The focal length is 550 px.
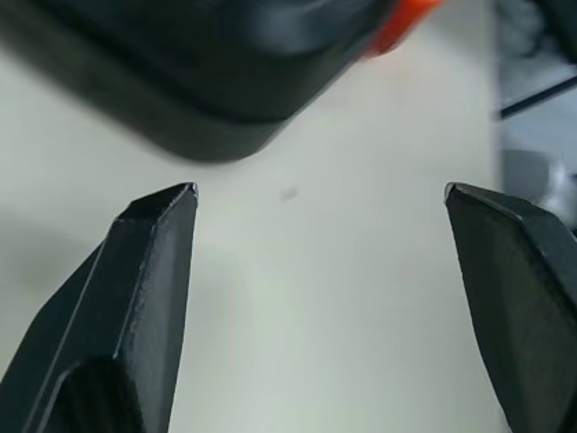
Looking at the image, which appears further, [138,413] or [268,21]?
[268,21]

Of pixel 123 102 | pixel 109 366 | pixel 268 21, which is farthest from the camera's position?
pixel 123 102

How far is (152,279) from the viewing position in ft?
0.230

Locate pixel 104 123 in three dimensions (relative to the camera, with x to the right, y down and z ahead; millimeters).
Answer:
(-61, -31, 177)

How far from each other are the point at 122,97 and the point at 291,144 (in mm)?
65

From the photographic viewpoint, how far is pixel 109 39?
0.509 feet

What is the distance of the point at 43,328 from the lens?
0.210ft

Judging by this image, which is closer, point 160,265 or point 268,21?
point 160,265

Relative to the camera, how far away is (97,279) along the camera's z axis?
68 millimetres

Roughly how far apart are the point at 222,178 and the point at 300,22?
65 mm

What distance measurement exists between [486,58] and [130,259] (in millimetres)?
272

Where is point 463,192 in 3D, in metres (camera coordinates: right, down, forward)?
(0.031, -0.004, 0.096)

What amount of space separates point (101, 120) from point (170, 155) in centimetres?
2.5

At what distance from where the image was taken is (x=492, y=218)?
85 millimetres

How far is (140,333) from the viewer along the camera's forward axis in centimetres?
6.5

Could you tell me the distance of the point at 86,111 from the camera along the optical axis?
6.92 inches

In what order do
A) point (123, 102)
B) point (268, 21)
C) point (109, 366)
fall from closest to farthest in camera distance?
1. point (109, 366)
2. point (268, 21)
3. point (123, 102)

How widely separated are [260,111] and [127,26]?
0.045 metres

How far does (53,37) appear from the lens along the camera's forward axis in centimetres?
16.5

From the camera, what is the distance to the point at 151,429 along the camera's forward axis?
2.67 inches

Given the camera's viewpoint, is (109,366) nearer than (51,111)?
Yes

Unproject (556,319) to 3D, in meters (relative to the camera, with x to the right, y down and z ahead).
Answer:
(0.032, 0.012, 0.067)

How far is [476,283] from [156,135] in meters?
0.123
